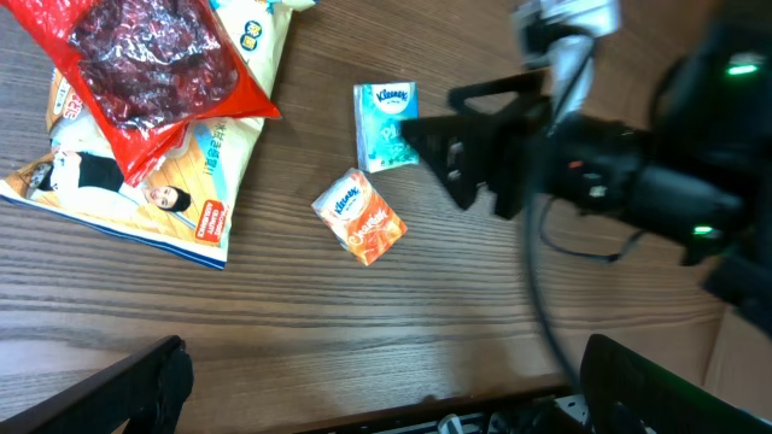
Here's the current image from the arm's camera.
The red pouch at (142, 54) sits 8.9in from the gripper's fingertips.
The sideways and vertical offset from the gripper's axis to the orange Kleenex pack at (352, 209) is 1.1in to the left and 2.6in down.
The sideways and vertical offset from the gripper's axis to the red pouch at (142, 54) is 5.5in to the left and 2.3in up.
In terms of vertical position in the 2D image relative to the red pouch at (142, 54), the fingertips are further down.
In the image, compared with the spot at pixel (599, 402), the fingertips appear higher.
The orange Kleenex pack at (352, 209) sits 9.4in from the gripper's fingertips.
